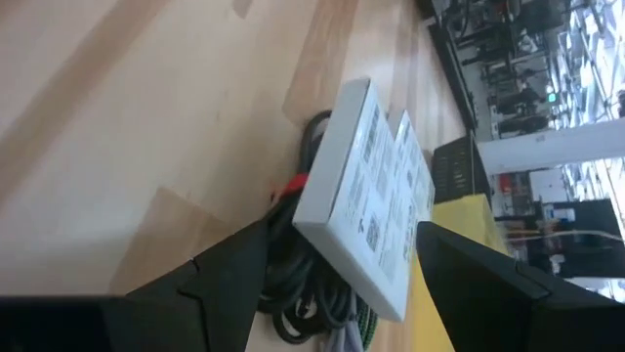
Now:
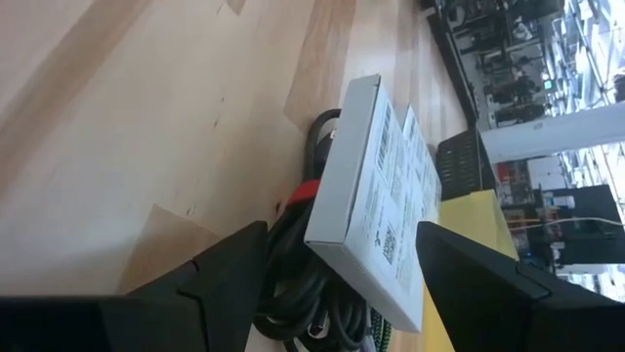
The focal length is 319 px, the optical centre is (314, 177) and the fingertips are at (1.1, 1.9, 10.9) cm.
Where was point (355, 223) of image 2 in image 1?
[339, 208]
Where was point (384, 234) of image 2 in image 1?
[367, 222]
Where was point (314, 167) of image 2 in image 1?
[308, 161]
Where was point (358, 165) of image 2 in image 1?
[344, 158]
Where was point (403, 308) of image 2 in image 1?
[386, 295]
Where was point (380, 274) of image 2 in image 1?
[363, 259]
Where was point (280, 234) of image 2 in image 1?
[273, 222]
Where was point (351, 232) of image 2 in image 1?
[334, 216]
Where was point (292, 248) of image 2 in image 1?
[281, 233]
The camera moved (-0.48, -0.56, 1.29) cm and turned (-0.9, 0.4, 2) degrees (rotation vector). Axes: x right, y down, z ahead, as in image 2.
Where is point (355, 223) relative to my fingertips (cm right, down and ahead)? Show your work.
In image 1: (339, 208)
Lens distortion: small
Corrected for the turn = (339, 208) rotated by (0.9, -0.4, -2) degrees = (338, 202)
Shift in y = 202 - 223 = -21 px
Pixels from centre = 202 - 177 = 25 px
Depth = (focal length * move down - pixels from centre * move ahead) / shift = (319 * (-0.56) - 25 * 1.29) / (-21) = (-178.64 - 32.25) / (-21) = -210.89 / (-21) = 10.0 cm
Right of the camera = (x - centre x) * depth / focal length = (355 - 314) * 10.0 / 319 = 1.3 cm
Down from the camera = (y - centre y) * depth / focal length = (223 - 177) * 10.0 / 319 = 1.4 cm
From the fingertips = (right, down, depth) - fingertips = (1.3, 1.4, 10.0) - (1.1, 1.9, 10.9) = (0.2, -0.5, -0.9) cm
If I closed now, would that point be between the fingertips? yes
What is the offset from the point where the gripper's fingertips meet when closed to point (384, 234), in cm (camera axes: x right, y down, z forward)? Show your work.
In image 1: (367, 222)
Lens distortion: small
Corrected for the turn = (367, 222) rotated by (0.9, -0.4, -2) degrees = (366, 215)
Shift in y = 215 - 234 = -19 px
Pixels from centre = 215 - 177 = 38 px
Depth = (focal length * move down - pixels from centre * move ahead) / shift = (319 * (-0.56) - 38 * 1.29) / (-19) = (-178.64 - 49.02) / (-19) = -227.66 / (-19) = 12.0 cm
Right of the camera = (x - centre x) * depth / focal length = (384 - 314) * 12.0 / 319 = 2.6 cm
Down from the camera = (y - centre y) * depth / focal length = (234 - 177) * 12.0 / 319 = 2.1 cm
From the fingertips = (right, down, depth) - fingertips = (2.6, 2.1, 12.0) - (1.1, 1.9, 10.9) = (1.5, 0.2, 1.1) cm
If I closed now, would that point be between the fingertips? maybe
